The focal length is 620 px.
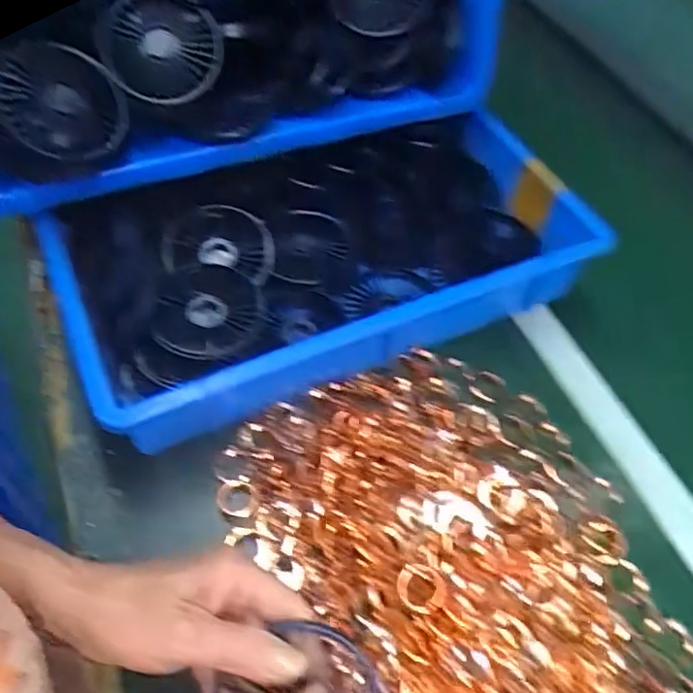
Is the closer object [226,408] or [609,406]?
[226,408]

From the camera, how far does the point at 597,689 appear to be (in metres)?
0.376

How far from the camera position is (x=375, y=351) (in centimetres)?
49.5

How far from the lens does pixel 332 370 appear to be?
492 mm

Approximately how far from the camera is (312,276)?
535mm

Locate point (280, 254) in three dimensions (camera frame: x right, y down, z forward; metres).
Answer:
(-0.057, -0.079, 0.533)

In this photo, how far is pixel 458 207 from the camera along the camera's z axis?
623 millimetres

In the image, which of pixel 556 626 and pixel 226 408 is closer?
pixel 556 626

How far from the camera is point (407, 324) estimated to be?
484 millimetres

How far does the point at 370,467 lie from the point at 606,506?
0.180 meters

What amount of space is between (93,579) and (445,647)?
20.1 cm

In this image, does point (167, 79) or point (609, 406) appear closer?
point (167, 79)

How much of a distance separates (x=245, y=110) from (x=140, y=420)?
0.278 metres

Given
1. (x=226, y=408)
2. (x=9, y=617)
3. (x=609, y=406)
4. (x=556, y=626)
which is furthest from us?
(x=609, y=406)

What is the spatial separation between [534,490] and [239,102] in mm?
387

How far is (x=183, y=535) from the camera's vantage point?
1.415 feet

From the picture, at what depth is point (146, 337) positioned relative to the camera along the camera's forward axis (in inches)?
18.35

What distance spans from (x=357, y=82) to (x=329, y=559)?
1.409 feet

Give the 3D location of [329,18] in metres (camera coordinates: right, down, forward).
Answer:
(-0.014, -0.278, 0.526)

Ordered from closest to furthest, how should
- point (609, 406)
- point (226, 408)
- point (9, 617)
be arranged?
point (9, 617)
point (226, 408)
point (609, 406)

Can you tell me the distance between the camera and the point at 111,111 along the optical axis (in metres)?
0.471

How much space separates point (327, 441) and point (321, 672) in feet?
0.554

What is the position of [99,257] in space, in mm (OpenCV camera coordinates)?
(-192, -69, 481)
